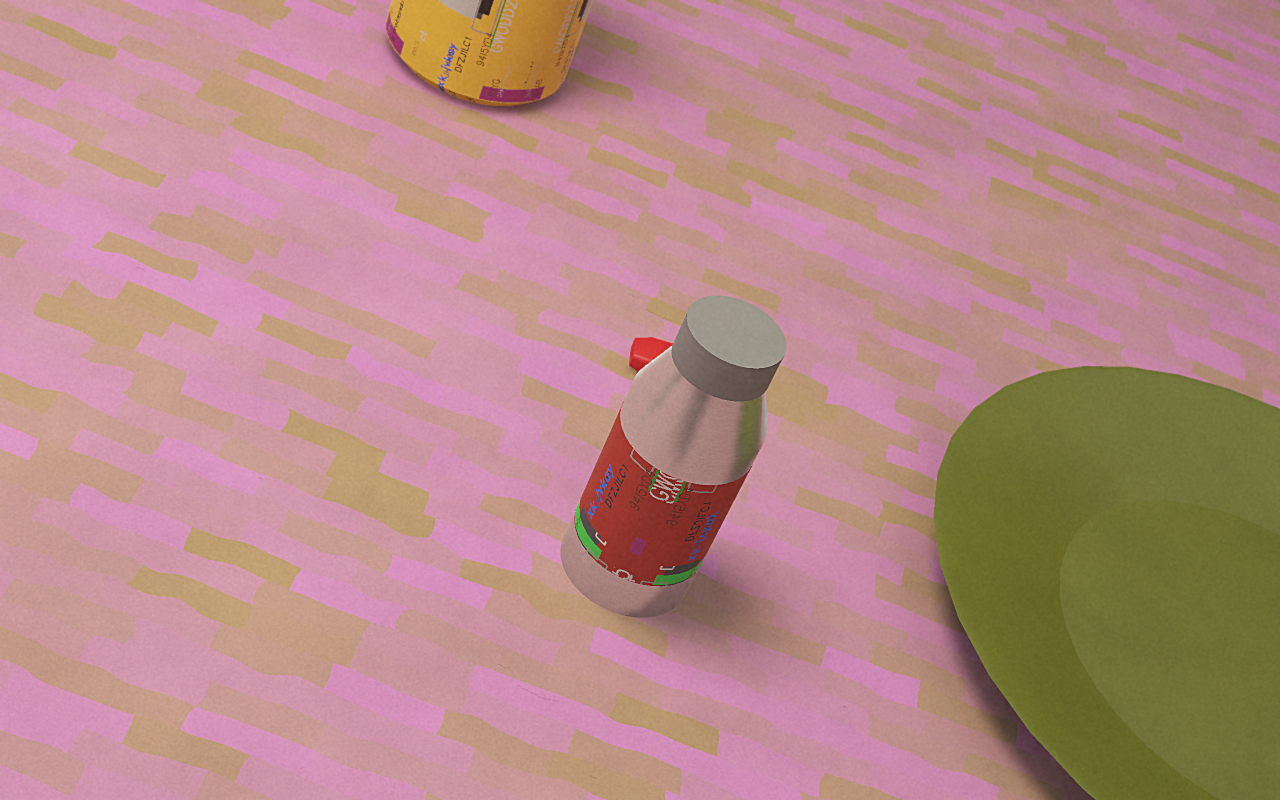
Going straight from the bottle at <674, 460> to the point at <479, 71> covers 0.257 meters.
Going straight from the point at <820, 50> to the point at <257, 74> covers 0.279 meters.
Going straight from the point at <605, 650> to the point at <1034, 555> covers 0.171 meters.
Going straight from the point at <222, 412> to the point at <458, 268> covers 0.121 meters.
In the comparison between the point at <222, 412> and the point at <820, 50>, the closer to the camera is the point at <222, 412>.
